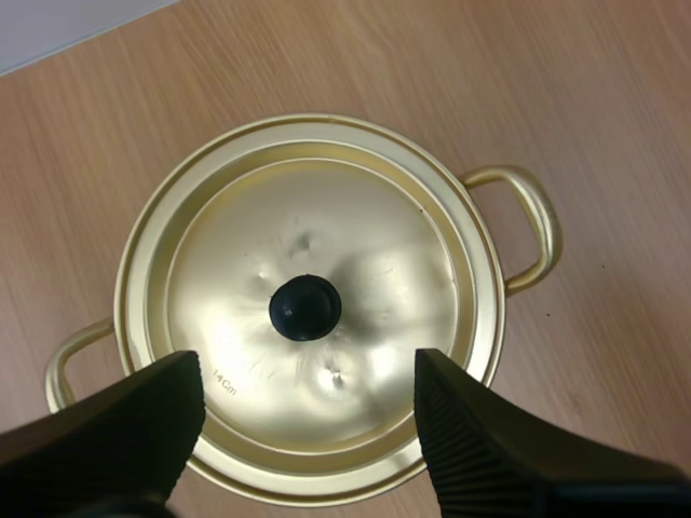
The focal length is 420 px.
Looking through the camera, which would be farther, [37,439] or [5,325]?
[5,325]

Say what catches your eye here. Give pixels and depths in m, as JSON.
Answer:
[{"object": "black knob", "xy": [305, 307], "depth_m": 0.159}]

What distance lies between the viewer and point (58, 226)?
0.855 ft

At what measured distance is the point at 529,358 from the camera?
0.244m

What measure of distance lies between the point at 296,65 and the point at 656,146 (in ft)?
0.735

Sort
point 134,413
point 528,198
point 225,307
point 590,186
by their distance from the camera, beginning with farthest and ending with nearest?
point 590,186 → point 225,307 → point 528,198 → point 134,413

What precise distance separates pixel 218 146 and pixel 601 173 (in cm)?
21.8

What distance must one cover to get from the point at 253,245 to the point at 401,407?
96 millimetres

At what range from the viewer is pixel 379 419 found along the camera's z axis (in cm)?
18.2

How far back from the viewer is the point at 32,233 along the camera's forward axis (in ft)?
0.857

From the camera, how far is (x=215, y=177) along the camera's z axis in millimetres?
191

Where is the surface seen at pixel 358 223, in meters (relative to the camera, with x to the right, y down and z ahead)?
(0.003, -0.015, 0.187)

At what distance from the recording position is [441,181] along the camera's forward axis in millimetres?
184

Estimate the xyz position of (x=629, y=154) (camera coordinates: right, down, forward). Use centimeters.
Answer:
(16.6, -6.2, 25.0)

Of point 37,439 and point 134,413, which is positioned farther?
point 134,413

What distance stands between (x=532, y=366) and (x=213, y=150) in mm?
209

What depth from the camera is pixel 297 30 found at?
261 millimetres

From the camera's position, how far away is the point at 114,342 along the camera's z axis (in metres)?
0.257
